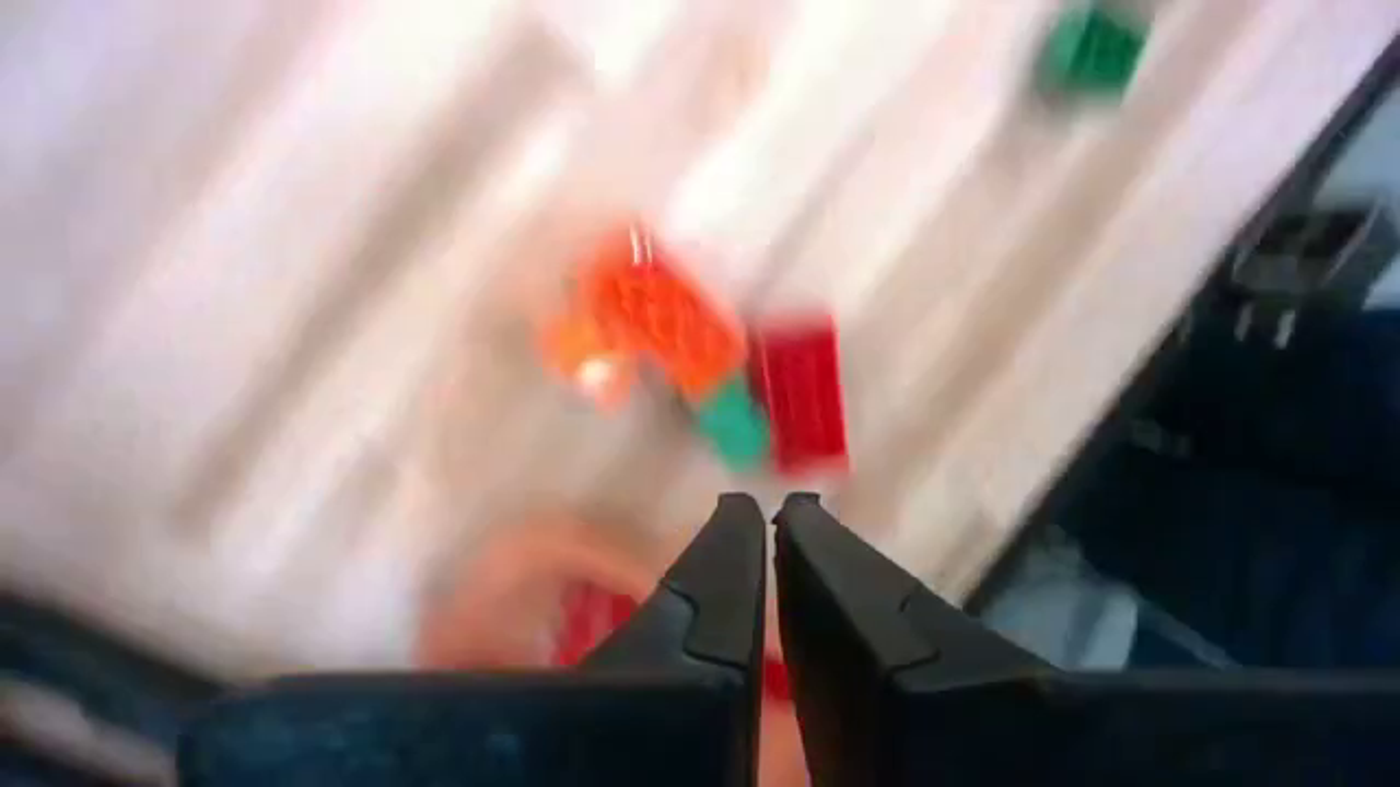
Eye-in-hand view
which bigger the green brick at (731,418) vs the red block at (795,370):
The red block
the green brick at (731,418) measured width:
22 millimeters
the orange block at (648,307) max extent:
70 millimeters
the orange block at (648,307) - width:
34 millimeters
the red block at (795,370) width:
34 millimeters
